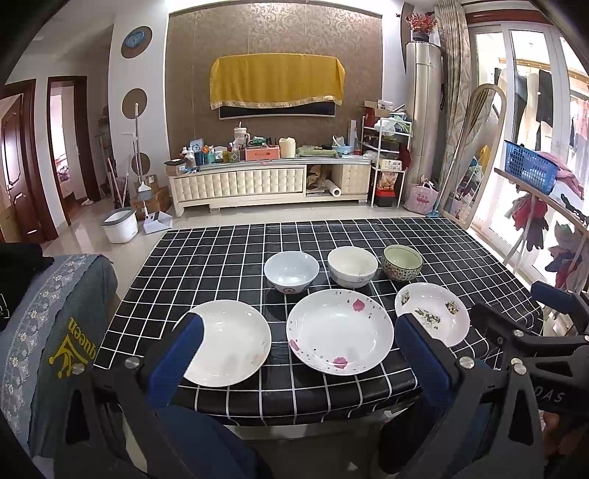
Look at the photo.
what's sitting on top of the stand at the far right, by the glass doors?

a blue plastic basket

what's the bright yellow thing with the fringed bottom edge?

It's a cloth cover draped over what looks like a wall-mounted screen.

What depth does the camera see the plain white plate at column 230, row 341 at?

36cm

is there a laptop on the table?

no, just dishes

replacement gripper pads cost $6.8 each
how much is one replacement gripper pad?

$6.8

